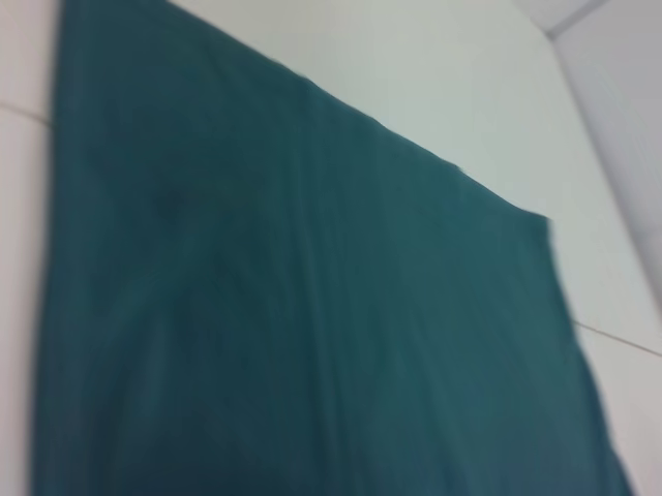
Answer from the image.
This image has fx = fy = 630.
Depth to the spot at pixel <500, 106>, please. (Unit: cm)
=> 75.8 centimeters
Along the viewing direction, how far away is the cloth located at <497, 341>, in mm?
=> 509 millimeters
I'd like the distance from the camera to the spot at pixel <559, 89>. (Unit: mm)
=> 959 millimeters
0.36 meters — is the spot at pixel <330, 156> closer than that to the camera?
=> nope
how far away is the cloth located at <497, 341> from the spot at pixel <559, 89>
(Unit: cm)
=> 59.1 centimeters
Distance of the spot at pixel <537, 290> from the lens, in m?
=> 0.603 meters
